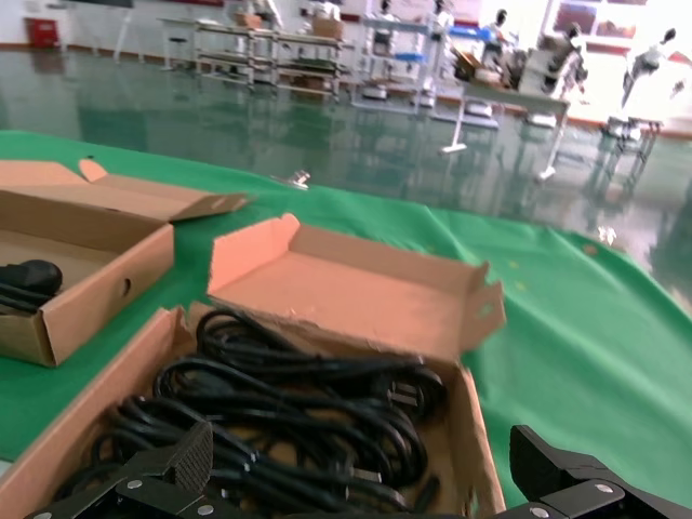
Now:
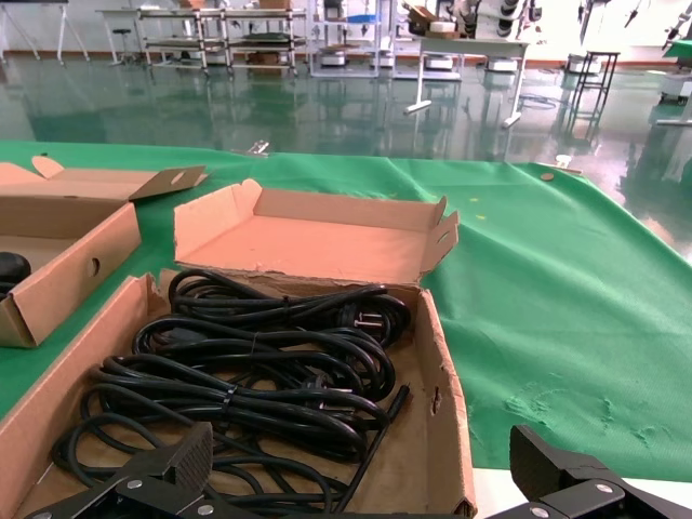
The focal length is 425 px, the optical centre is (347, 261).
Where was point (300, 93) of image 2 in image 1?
[338, 120]
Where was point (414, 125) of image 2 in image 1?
[446, 167]
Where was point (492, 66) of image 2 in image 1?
[531, 118]
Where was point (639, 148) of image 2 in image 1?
[671, 219]
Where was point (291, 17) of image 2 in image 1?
[340, 47]
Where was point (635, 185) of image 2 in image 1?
[666, 258]
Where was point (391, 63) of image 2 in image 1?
[432, 103]
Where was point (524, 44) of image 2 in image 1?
[567, 103]
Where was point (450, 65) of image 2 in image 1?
[489, 112]
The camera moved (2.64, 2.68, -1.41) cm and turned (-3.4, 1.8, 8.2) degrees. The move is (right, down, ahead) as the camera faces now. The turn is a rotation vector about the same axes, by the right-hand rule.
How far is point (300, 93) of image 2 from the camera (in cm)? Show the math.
In image 1: (338, 120)
Lens distortion: small
Without the rotation = (338, 120) rotated by (3.4, -1.8, -8.2) degrees = (302, 95)
Shift in x = 302 - 300 = 2 px, too small to triangulate
Estimated depth ~ 389.7 cm
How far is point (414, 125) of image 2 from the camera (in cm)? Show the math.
In image 1: (446, 167)
Lens distortion: small
Without the rotation = (446, 167) rotated by (3.4, -1.8, -8.2) degrees = (417, 129)
Shift in y = 129 - 125 = 4 px, too small to triangulate
Estimated depth ~ 313.1 cm
